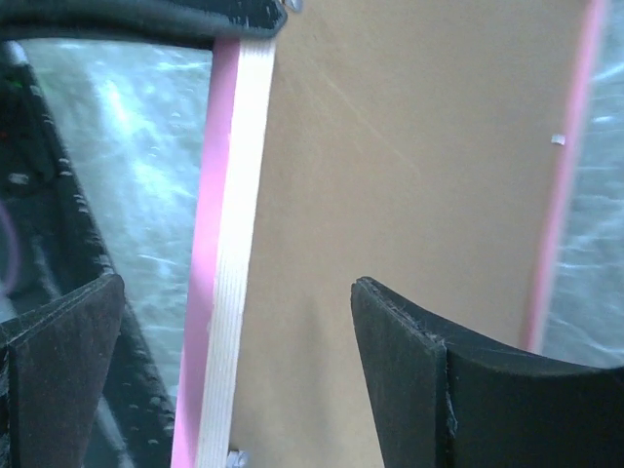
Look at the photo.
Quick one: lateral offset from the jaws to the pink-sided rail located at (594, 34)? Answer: In the left-right direction, the pink-sided rail located at (594, 34) is displaced from the claw by 28.4 centimetres to the right.
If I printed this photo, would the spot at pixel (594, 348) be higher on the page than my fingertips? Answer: No.
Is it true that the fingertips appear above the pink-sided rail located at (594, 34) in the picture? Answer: No.
